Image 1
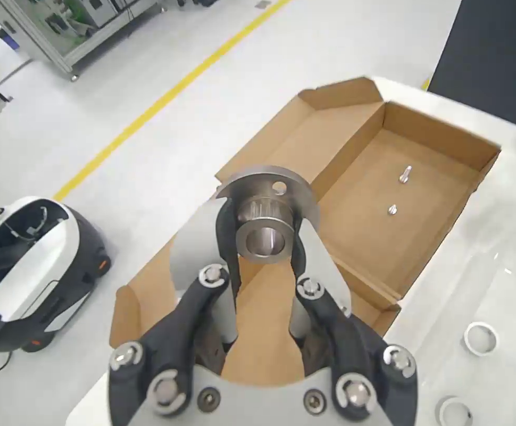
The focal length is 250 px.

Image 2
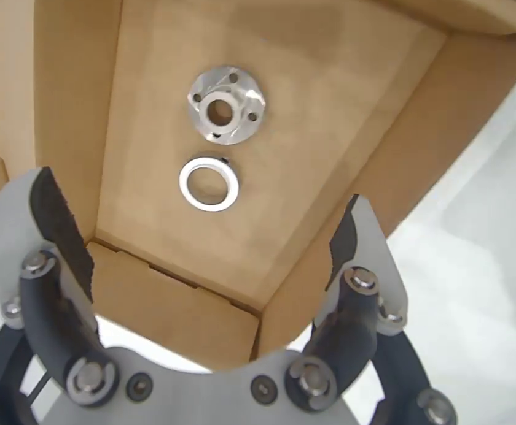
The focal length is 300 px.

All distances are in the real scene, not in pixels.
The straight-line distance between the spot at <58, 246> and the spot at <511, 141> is 25.8 centimeters.
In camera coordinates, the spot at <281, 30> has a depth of 17.7 centimeters.
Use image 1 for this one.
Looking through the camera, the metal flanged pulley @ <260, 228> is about 12.7 centimeters away.
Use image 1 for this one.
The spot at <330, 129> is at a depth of 53.0 centimeters.
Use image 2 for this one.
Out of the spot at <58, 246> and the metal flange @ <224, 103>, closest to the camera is the spot at <58, 246>.
